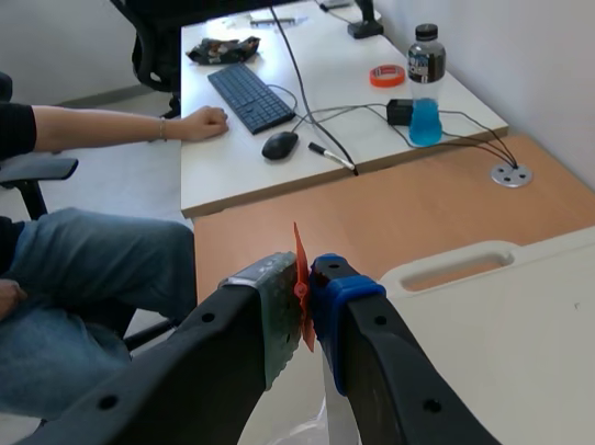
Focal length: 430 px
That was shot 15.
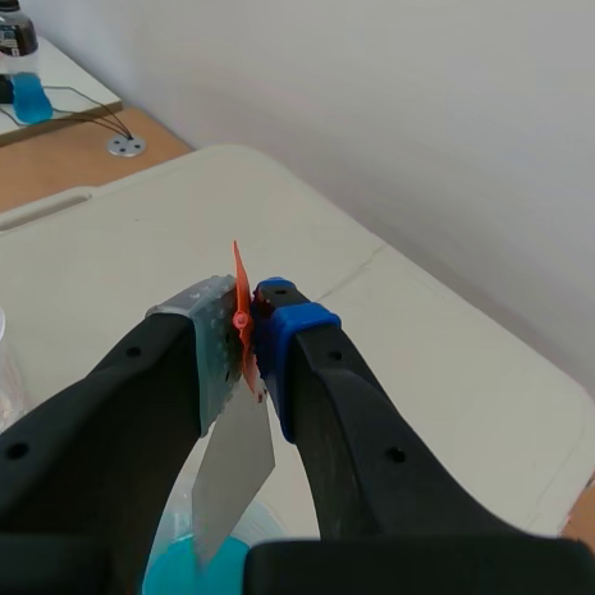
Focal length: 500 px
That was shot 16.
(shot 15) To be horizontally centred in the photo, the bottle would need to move left.
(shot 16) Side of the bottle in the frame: left.
